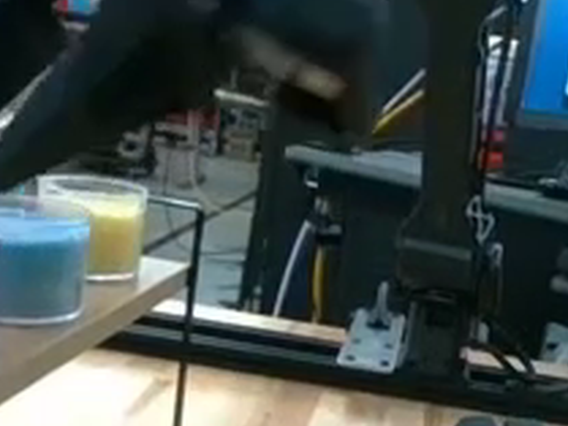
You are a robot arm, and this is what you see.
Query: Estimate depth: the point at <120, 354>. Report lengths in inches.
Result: 29.0 in
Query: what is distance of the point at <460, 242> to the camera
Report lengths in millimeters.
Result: 711 mm
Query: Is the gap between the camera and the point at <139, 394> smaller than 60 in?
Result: Yes
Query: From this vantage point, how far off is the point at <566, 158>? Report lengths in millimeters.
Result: 1208 mm
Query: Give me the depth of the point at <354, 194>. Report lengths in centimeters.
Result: 121.6 cm
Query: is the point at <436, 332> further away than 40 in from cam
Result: No
